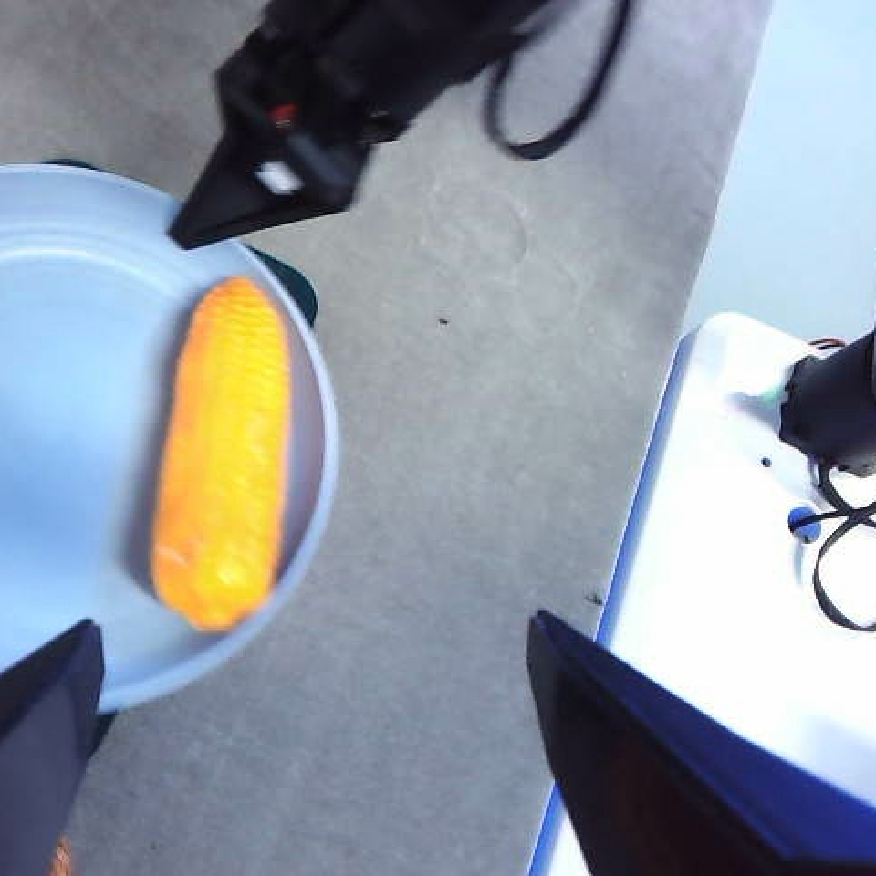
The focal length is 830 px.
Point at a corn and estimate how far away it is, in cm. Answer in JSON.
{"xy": [225, 455], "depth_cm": 31.8}
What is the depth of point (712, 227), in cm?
50.7
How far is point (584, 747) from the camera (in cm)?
10.0
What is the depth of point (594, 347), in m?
0.464
